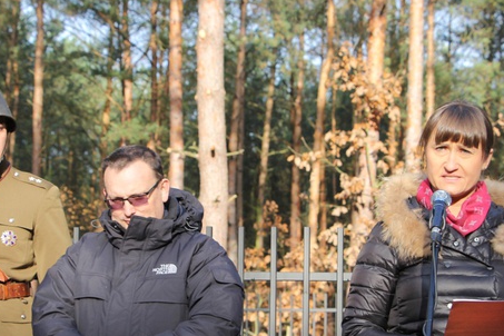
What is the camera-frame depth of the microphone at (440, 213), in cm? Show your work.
Edge pixels: (441, 190), (438, 242)
Real size parallel to the image plane ≈ 14.4 cm
Size in pixels = √((441 - 438)² + (242 - 190)²) = 52 px
Focal length ≈ 830 px
Depth = focal length × real size / size in pixels = 830 × 14.4 / 52 = 229.8 cm
